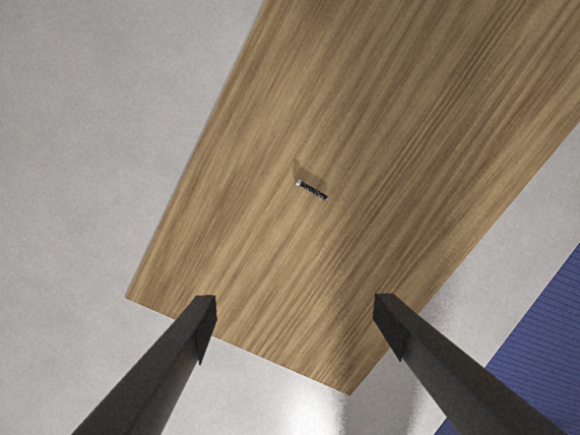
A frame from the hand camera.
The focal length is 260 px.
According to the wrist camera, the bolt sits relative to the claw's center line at 0.05 m up.
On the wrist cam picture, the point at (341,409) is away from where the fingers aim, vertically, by 0.22 m down.
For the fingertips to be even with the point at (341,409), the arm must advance 0.13 m.
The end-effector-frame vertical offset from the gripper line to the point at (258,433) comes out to 0.25 m down.
